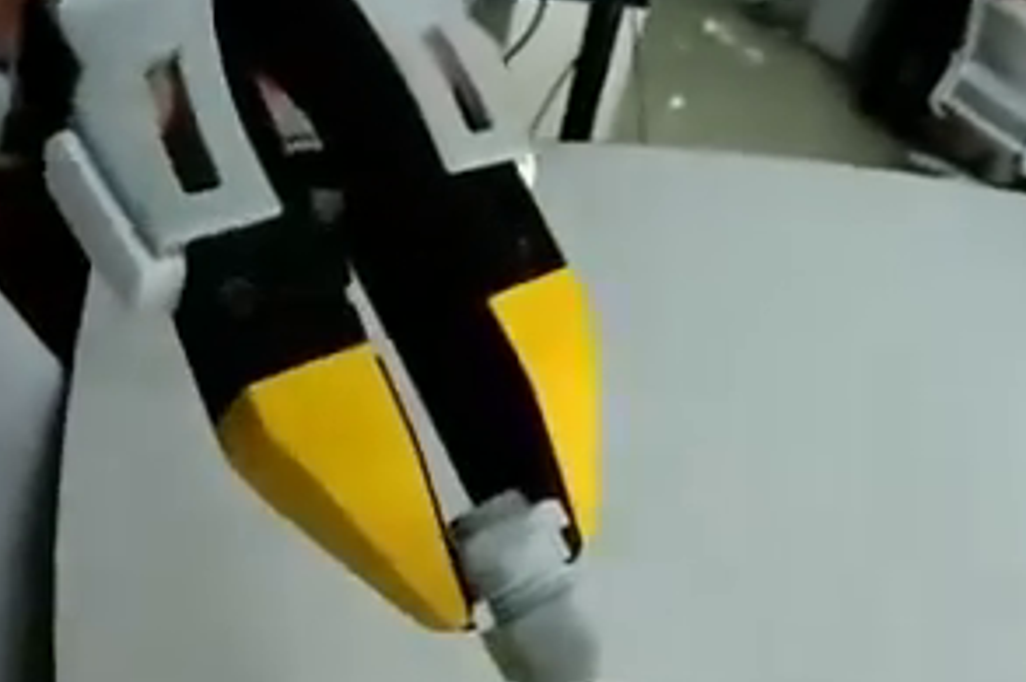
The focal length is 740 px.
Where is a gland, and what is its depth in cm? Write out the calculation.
Pixel: (534, 627)
Endpoints: (475, 611), (576, 584)
Size in the image = sqrt((576 - 475)^2 + (611 - 584)^2) = 105 px
Physical size ≈ 1.6 cm
Distance from the camera = focal length * physical size / size in the image = 740 * 1.6 / 105 = 11.3 cm
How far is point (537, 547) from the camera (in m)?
0.109
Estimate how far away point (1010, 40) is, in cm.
199.7
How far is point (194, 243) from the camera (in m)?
0.090
